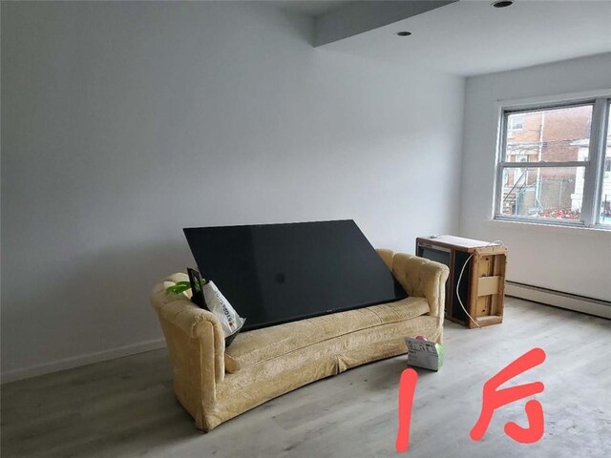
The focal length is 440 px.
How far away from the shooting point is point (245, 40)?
326 centimetres

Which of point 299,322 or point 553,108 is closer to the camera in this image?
point 299,322

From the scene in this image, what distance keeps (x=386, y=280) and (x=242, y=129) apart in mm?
1565

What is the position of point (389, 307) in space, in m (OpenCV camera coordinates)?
(0.57, 0.53, 2.97)

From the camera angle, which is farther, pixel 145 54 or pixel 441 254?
pixel 441 254

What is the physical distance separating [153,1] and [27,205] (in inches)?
59.7

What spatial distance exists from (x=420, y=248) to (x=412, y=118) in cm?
133

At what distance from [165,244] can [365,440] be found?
1.84 meters

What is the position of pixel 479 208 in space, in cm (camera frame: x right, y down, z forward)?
(191, -23, 483)

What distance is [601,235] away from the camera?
3.86m

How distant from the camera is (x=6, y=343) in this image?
103 inches

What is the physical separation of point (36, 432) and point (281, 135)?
2493 millimetres

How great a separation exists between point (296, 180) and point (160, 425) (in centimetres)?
211

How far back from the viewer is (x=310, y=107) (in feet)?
12.0

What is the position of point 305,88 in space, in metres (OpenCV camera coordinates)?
(0.00, -1.16, 3.62)

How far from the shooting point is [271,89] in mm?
3432

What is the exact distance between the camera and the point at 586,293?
3994 mm

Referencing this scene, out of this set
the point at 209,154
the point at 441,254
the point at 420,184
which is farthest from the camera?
the point at 420,184

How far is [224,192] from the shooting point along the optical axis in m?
3.30

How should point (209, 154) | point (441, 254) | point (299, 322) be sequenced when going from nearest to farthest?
1. point (299, 322)
2. point (209, 154)
3. point (441, 254)

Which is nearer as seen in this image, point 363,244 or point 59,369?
point 59,369

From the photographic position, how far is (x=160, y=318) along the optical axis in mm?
2258

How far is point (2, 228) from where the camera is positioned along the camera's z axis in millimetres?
2527
